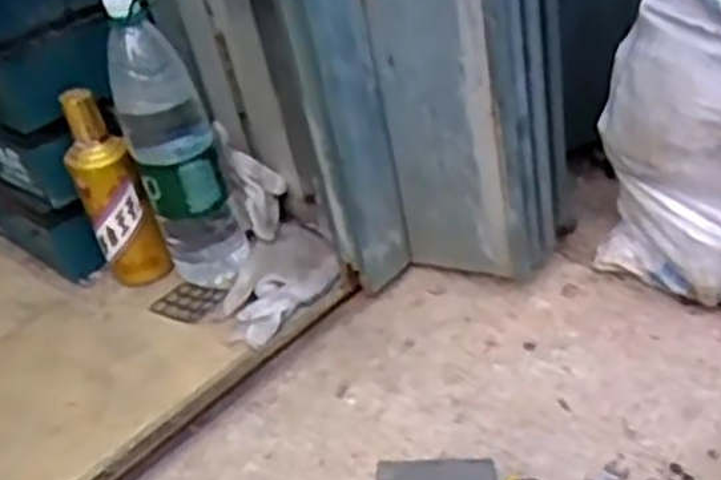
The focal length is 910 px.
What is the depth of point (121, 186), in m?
1.001
